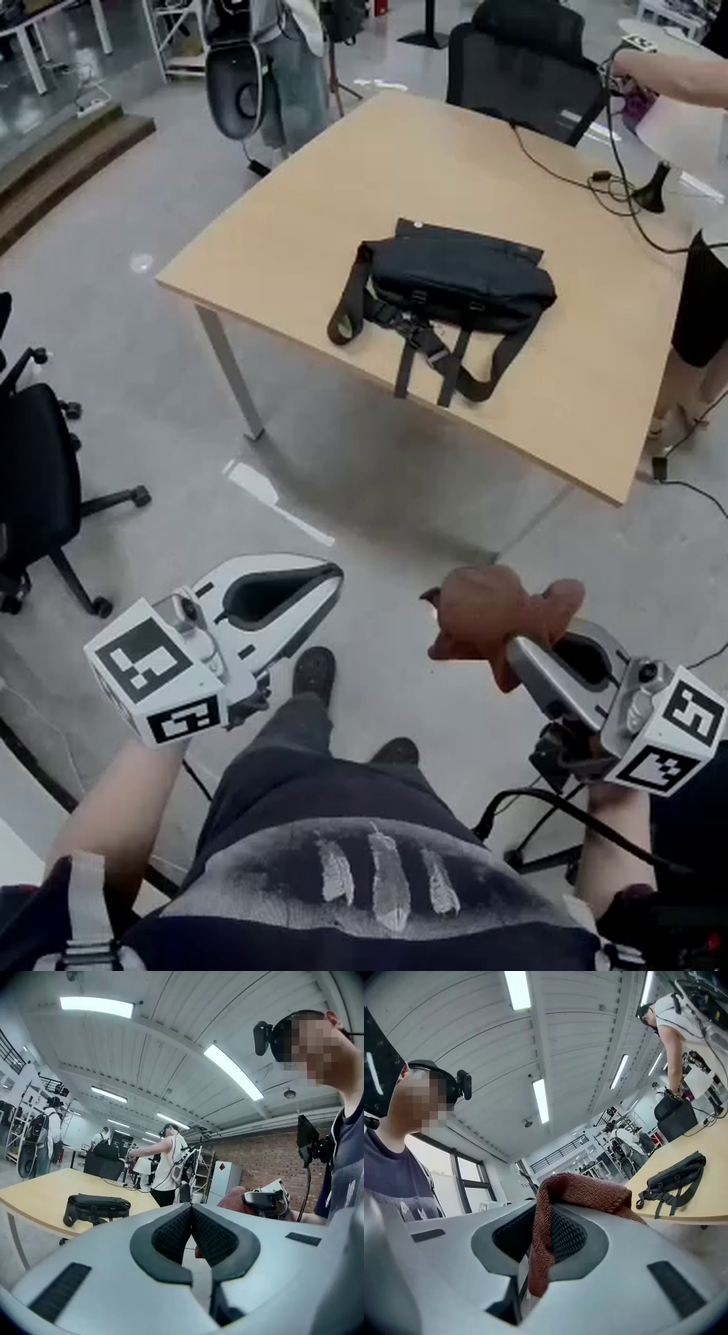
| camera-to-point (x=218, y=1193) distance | 2.57m |
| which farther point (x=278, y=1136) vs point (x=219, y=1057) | point (x=278, y=1136) |
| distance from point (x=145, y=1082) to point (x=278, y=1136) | 3.72m |
